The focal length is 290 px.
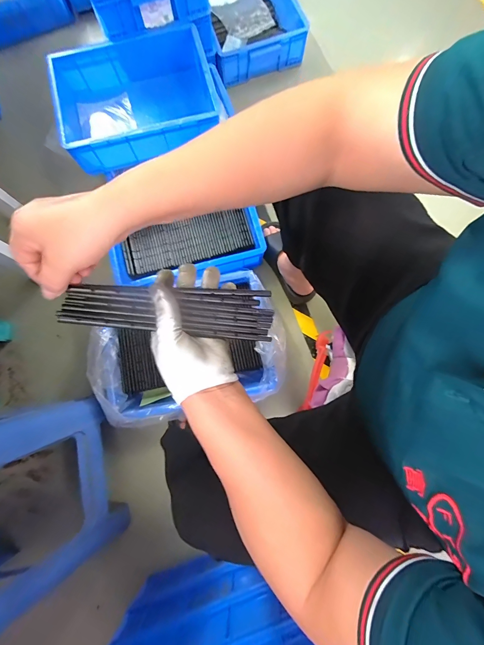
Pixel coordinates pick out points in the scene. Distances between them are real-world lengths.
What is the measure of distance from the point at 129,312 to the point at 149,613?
63.7 cm

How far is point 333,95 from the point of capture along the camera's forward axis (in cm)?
23.7

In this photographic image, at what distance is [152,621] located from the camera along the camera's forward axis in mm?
542

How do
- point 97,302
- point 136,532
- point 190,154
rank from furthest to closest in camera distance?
point 136,532 → point 97,302 → point 190,154

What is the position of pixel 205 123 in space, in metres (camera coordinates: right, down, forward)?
(-0.095, -0.518, 0.750)

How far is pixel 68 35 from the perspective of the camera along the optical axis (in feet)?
3.756

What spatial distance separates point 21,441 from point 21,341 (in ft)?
1.369

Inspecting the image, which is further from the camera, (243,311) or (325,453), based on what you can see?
(325,453)

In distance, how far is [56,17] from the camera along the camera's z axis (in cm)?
109.4

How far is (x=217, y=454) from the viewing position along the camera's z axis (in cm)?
27.5

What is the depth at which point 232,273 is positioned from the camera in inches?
29.05

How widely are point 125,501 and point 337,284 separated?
75.6cm

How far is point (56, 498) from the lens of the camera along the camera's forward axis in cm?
76.2

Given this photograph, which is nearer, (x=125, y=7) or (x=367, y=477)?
(x=367, y=477)

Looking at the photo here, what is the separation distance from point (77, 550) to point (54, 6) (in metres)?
1.731

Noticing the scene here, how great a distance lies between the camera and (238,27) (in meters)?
1.042

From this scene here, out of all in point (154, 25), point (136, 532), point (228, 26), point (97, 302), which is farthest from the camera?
point (228, 26)

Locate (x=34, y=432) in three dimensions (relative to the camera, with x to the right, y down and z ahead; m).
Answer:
(-0.390, 0.208, 0.543)

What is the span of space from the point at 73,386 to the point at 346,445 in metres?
0.731

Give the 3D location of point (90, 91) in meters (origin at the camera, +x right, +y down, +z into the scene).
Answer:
(-0.451, -0.689, 0.859)

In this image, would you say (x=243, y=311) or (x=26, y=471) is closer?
(x=243, y=311)

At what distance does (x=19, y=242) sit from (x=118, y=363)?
52.6 cm

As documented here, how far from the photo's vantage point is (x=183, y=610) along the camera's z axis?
1.770 ft
